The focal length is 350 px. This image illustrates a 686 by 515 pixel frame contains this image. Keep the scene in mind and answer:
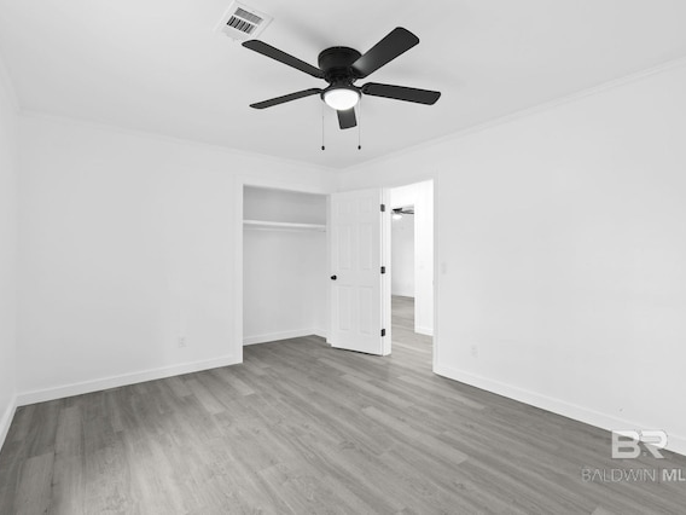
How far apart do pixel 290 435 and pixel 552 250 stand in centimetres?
266

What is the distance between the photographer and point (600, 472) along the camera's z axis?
6.98ft

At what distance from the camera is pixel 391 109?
314 cm

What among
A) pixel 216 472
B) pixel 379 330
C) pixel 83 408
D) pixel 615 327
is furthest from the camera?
pixel 379 330

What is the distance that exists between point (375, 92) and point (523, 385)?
2837 mm

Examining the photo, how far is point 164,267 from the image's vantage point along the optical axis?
3.93 m

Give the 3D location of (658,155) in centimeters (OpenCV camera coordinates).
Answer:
(227, -73, 242)

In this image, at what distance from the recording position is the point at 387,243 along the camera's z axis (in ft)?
15.3

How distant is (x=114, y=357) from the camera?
364 centimetres

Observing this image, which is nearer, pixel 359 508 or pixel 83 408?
pixel 359 508

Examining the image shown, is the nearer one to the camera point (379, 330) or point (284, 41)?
point (284, 41)

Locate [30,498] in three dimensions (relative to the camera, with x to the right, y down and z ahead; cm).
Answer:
(-175, 135, 201)

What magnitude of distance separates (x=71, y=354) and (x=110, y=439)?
1.27 meters

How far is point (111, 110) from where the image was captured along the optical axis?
323 cm

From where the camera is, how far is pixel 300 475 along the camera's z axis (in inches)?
84.6

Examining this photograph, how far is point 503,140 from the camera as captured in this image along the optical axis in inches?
131

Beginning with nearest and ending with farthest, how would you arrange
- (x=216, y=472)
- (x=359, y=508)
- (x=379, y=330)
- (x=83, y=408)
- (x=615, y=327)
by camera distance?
(x=359, y=508)
(x=216, y=472)
(x=615, y=327)
(x=83, y=408)
(x=379, y=330)

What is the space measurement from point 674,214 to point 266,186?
4110 mm

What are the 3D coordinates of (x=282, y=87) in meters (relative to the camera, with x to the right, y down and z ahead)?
(-0.47, -1.33, 2.74)

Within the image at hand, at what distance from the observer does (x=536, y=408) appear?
3.03 meters

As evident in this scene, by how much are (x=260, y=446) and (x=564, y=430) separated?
7.54 feet

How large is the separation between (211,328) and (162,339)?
529 mm
